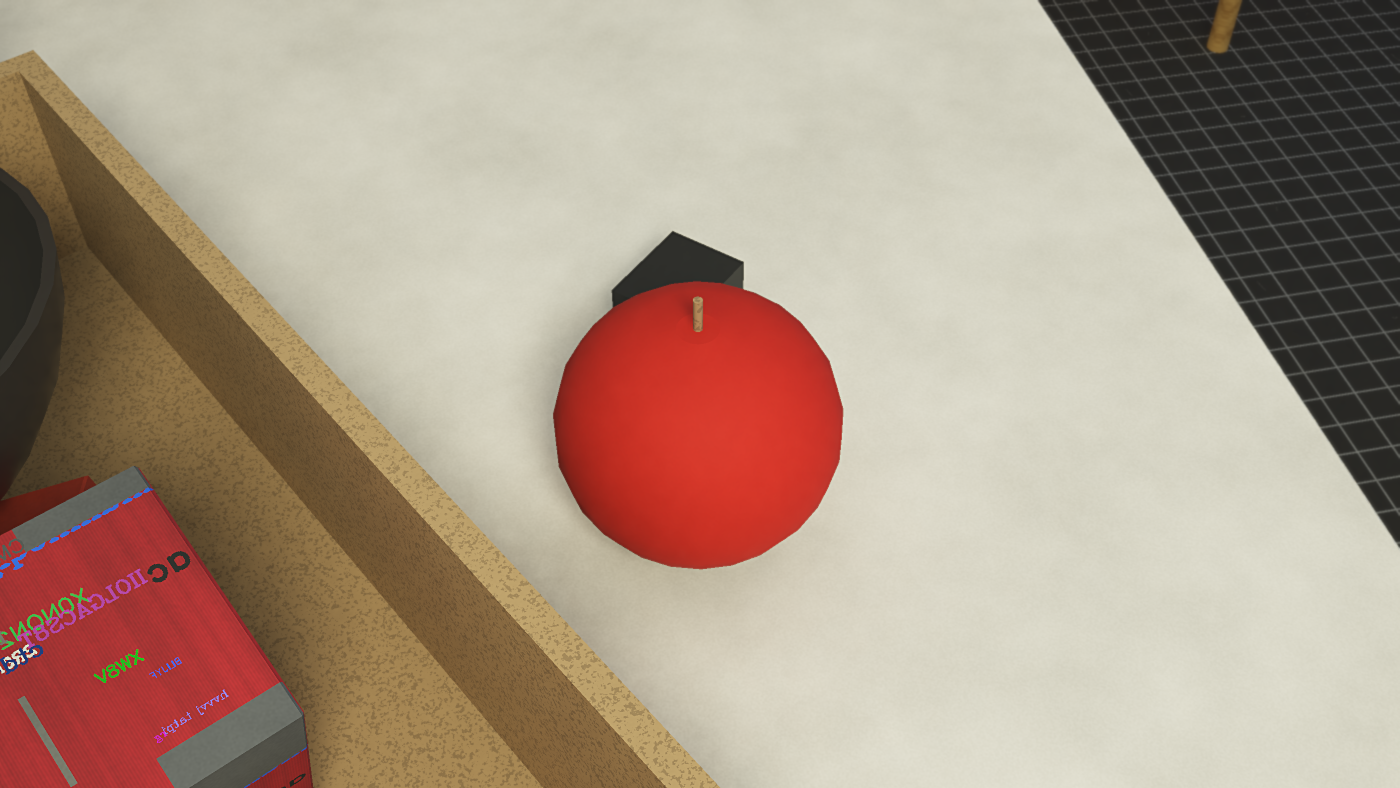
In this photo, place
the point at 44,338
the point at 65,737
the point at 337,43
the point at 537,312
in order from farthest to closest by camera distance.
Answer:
the point at 337,43
the point at 537,312
the point at 44,338
the point at 65,737

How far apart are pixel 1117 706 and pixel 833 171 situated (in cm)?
23.4

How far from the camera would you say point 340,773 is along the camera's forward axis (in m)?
0.385

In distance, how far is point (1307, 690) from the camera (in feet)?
1.325

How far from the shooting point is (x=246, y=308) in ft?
1.304

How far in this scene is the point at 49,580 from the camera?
29.8 cm

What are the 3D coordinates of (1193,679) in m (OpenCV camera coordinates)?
(0.132, 0.076, 0.406)

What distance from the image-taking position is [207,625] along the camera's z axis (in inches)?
11.77

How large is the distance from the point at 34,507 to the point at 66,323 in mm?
152

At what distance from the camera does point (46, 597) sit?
29.6cm

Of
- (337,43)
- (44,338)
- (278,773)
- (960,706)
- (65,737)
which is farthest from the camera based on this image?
(337,43)

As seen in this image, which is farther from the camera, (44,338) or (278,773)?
(44,338)

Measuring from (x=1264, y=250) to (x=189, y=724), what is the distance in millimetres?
1715

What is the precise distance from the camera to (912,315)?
50.3 centimetres

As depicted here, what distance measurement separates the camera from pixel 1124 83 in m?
2.036

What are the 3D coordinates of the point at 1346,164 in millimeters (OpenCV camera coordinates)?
(816, -290, 1916)

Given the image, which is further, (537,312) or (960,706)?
(537,312)

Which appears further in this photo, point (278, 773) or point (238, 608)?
point (238, 608)

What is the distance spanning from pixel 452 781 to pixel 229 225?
0.242m

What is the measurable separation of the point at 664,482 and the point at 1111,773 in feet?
0.447

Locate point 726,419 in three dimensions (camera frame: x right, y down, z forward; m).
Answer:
(0.007, 0.006, 0.382)

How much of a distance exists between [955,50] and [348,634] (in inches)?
13.56

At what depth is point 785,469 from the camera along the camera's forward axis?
38.9 centimetres
